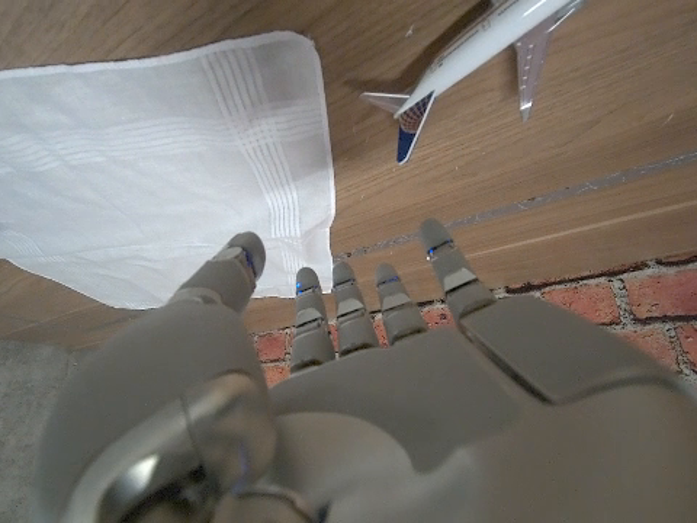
Which is further into the scene, the handkerchief at pixel (x=112, y=161) or the spot at (x=681, y=254)?
Probably the spot at (x=681, y=254).
Which is further into the scene, the spot at (x=224, y=118) or the spot at (x=474, y=199)?
Probably the spot at (x=474, y=199).
Which is further into the scene, the spot at (x=675, y=37) or the spot at (x=55, y=204)?
Probably the spot at (x=55, y=204).
does the spot at (x=465, y=108) exceed 40 cm in distance from the camera
(Y/N)
N
At what distance from the camera does the spot at (x=267, y=111) appear?
It's about 21.0 cm away.
What is the Euclidean distance between the spot at (x=675, y=37) and the spot at (x=224, y=118)?
I'd say 26.4 cm.
